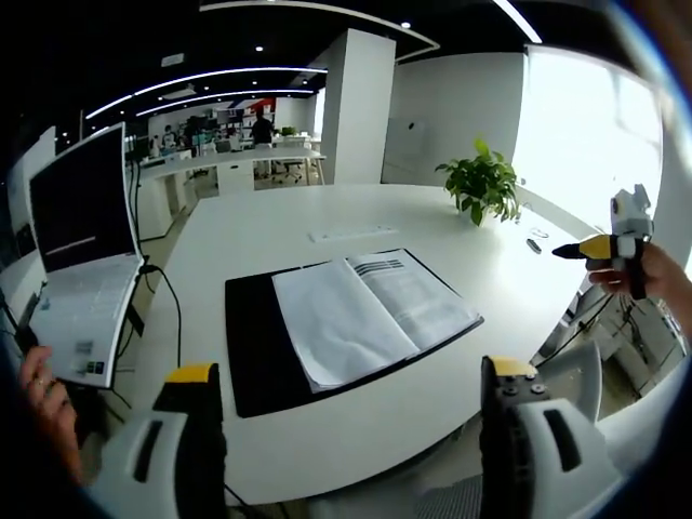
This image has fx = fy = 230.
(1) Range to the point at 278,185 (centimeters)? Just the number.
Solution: 384.2
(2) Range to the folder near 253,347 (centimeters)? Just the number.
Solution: 33.5
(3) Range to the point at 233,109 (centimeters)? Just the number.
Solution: 367.5
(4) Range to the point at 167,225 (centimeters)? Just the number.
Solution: 208.9
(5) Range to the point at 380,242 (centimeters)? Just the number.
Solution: 68.0
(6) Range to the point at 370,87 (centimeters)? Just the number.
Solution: 237.3
